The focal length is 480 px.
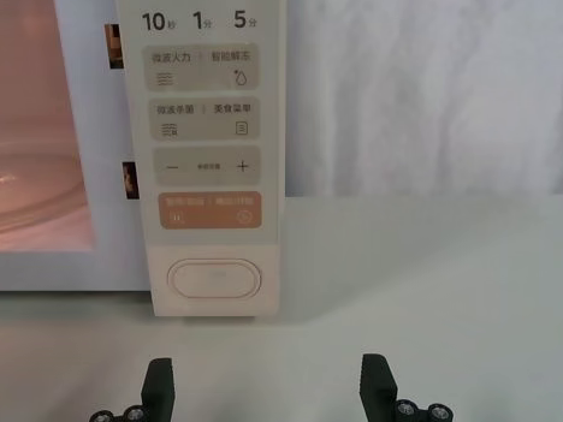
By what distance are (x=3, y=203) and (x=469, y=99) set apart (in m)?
0.510

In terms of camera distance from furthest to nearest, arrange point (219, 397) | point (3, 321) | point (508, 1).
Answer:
1. point (508, 1)
2. point (3, 321)
3. point (219, 397)

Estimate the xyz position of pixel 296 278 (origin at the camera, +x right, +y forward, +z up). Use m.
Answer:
(0.011, 0.374, -0.053)

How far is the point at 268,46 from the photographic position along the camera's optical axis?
238 mm

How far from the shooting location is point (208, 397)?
0.260 meters

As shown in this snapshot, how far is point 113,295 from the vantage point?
1.125 feet

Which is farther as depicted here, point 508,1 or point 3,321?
point 508,1

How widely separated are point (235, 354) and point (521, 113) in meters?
0.476

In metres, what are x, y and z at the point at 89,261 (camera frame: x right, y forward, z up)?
(-0.129, 0.309, -0.034)

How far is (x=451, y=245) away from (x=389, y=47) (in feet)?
0.815

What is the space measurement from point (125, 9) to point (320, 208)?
311 millimetres

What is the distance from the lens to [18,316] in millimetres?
316

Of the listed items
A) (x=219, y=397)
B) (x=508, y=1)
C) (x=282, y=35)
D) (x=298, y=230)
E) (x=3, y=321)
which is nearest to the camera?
(x=282, y=35)

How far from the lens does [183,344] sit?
0.298m

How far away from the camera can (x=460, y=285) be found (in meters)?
0.371

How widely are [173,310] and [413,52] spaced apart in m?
0.413

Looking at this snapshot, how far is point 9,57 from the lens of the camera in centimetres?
51.3

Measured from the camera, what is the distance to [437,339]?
31.2 cm

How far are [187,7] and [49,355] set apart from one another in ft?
0.723

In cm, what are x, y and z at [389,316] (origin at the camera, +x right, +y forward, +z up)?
(7.4, 33.3, -7.3)

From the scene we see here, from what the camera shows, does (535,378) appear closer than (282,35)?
No

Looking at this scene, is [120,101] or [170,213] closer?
[120,101]

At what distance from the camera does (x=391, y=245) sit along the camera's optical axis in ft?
1.399
